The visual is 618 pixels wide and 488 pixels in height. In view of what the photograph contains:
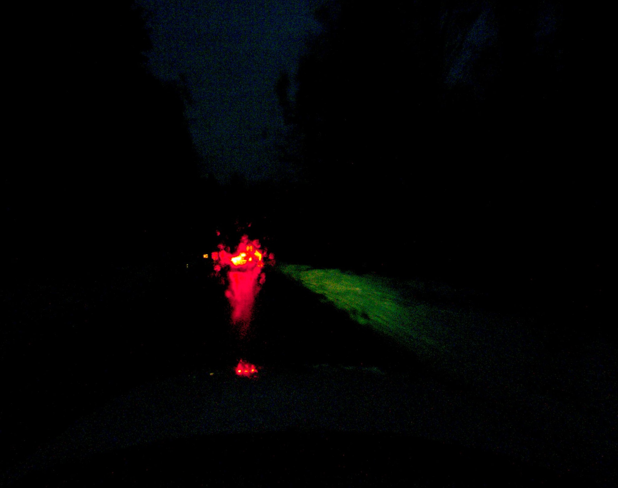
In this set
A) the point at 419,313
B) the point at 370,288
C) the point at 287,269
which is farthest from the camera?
the point at 287,269

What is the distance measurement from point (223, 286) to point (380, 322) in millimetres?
8552

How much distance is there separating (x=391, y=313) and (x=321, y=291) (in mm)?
3862

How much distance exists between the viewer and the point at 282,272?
20.5m

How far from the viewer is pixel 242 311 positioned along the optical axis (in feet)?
24.8

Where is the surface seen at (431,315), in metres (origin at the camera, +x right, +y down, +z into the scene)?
(2.58, 1.50, 6.56)

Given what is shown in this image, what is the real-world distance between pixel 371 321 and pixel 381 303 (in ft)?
5.91

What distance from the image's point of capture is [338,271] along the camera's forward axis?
50.9ft

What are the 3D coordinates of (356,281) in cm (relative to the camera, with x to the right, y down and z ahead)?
(190, 151, 1220)

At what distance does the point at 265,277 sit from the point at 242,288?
16.8 feet

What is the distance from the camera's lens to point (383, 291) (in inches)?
391

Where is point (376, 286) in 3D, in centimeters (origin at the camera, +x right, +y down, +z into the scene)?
(241, 151, 1086)

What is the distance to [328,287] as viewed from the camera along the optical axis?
38.4 ft

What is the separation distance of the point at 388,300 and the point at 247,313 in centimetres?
380

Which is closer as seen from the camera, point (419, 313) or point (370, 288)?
point (419, 313)

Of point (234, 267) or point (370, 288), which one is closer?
point (370, 288)

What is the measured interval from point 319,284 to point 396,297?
451cm

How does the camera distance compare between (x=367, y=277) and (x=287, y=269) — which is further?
(x=287, y=269)

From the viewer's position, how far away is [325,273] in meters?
15.3

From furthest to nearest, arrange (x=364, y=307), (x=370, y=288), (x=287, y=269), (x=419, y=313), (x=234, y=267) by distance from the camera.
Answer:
(x=234, y=267) > (x=287, y=269) > (x=370, y=288) > (x=364, y=307) > (x=419, y=313)

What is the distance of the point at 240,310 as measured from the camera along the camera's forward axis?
7555 millimetres

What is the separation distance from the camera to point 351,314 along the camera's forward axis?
280 inches

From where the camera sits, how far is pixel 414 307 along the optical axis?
23.7 feet
